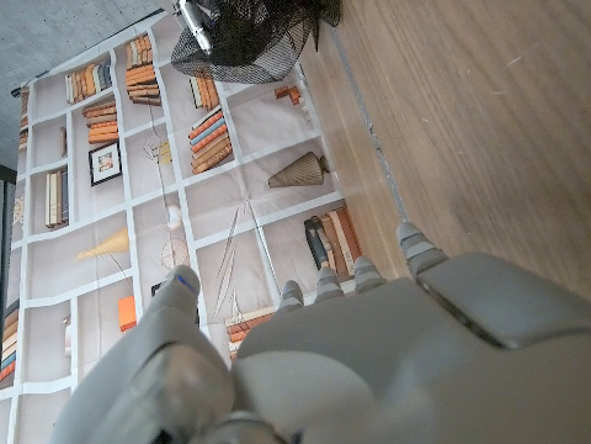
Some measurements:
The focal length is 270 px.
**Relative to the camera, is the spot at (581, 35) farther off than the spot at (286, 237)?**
no

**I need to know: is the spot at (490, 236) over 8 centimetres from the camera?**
yes

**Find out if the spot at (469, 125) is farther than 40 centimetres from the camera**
no

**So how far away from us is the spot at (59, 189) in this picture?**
67.1 centimetres

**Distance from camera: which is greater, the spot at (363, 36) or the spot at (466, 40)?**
the spot at (363, 36)

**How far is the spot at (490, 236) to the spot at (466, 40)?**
10.4 centimetres

